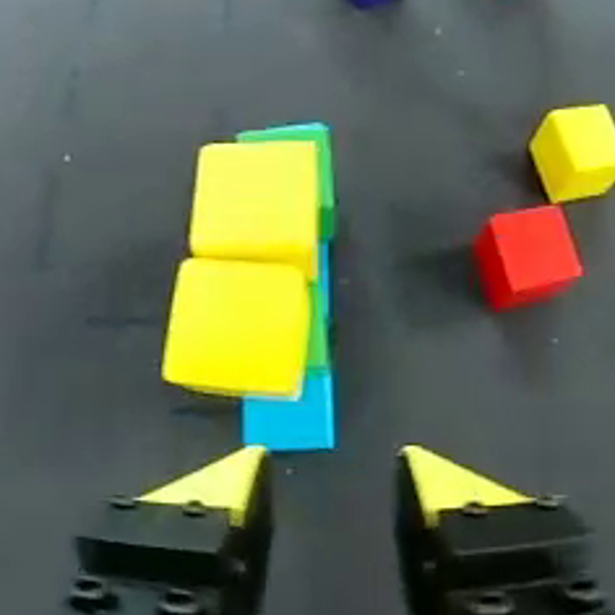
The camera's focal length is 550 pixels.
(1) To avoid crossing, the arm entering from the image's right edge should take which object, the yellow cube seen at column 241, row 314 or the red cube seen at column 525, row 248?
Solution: The red cube.
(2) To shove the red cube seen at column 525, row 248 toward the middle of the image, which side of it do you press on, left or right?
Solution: Right.
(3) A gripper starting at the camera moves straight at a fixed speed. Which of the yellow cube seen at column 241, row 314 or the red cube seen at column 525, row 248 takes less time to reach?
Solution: The yellow cube.
